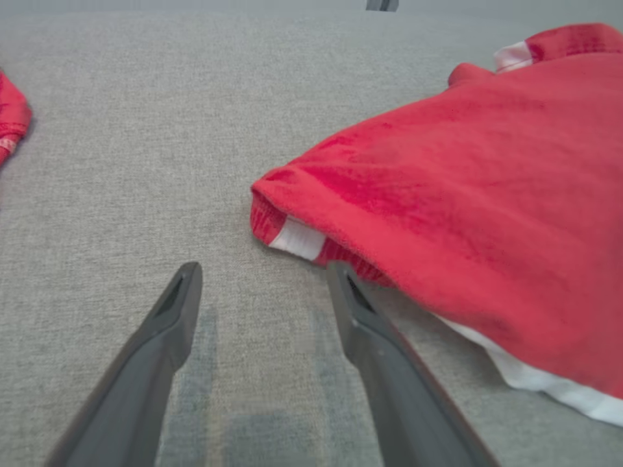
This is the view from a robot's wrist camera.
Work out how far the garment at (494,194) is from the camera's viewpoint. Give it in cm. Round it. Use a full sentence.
Looking through the camera, the garment at (494,194) is about 13 centimeters away.
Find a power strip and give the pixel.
No power strip in view, so I can't say.
